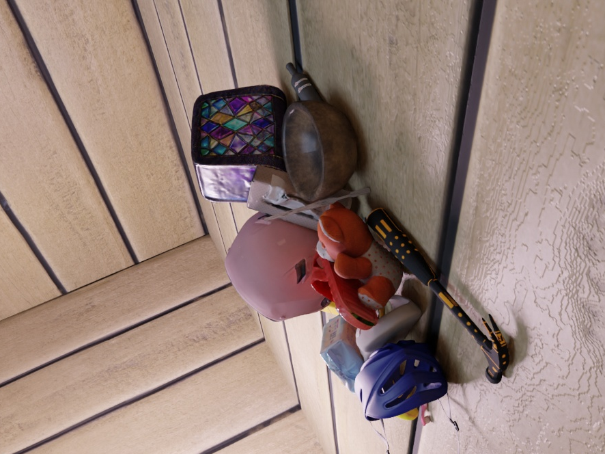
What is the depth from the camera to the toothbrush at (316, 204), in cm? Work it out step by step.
Opposite edges: (263, 221), (370, 190)
Physical size across the view ≈ 18.0 cm
Size in the image = √((370 - 263)² + (221 - 190)²) = 111 px
Focal length ≈ 630 px
Distance = focal length · physical size / size in the image = 630 · 18.0 / 111 = 102.2 cm
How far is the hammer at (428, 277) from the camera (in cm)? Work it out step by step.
Opposite edges: (378, 207), (505, 370)
Physical size across the view ≈ 29.5 cm
Size in the image = √((505 - 378)² + (370 - 207)²) = 207 px
Distance = focal length · physical size / size in the image = 630 · 29.5 / 207 = 89.8 cm
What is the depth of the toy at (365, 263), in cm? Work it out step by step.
Opposite edges: (321, 213), (394, 294)
Physical size across the view ≈ 17.6 cm
Size in the image = √((394 - 321)² + (294 - 213)²) = 109 px
Distance = focal length · physical size / size in the image = 630 · 17.6 / 109 = 101.7 cm
